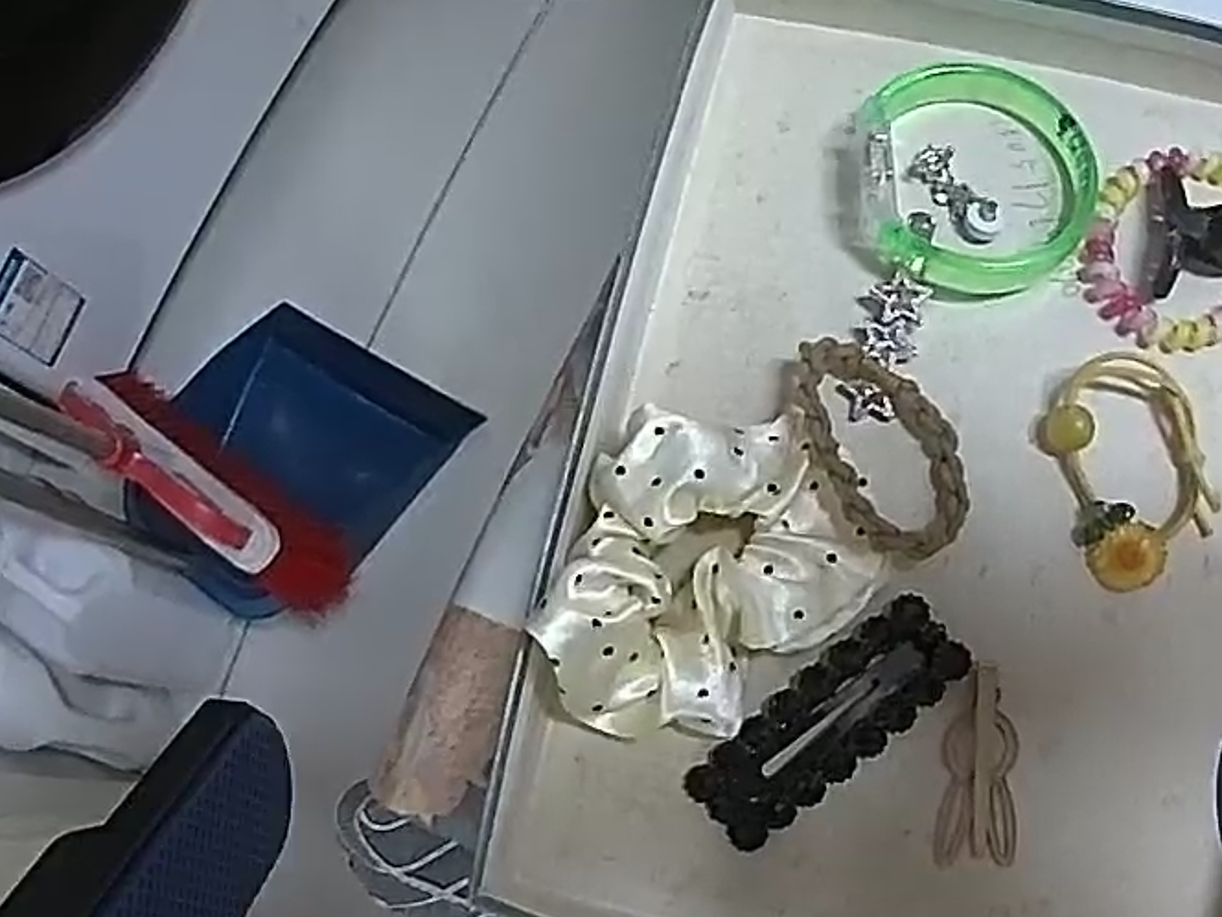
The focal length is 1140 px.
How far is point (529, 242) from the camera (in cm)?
100.2
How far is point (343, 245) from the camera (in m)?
1.01
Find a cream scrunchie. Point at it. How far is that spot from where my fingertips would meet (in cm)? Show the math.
Where the fingertips would meet: pixel (750, 683), depth: about 13.1 cm
Cream scrunchie: pixel (714, 555), depth: about 29.4 cm
Ahead = object depth - fingertip depth = 29.4 - 13.1 = 16.3 cm
Right of the fingertips: about -1.0 cm
Down from the fingertips: about 0.9 cm
Distance = sqrt(ahead^2 + right^2 + down^2) = sqrt(16.3^2 + (-1.0)^2 + 0.9^2) = 16.4 cm
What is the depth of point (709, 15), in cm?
34.2
